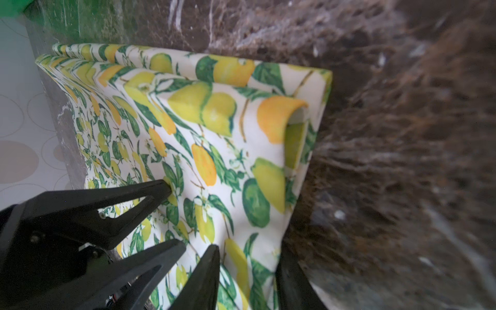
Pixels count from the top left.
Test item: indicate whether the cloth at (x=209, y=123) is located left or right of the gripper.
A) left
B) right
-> A
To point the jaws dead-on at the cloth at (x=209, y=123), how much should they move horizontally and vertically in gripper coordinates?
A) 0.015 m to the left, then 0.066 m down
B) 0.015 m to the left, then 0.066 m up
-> B
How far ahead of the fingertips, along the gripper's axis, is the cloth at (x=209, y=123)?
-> 0.006 m.
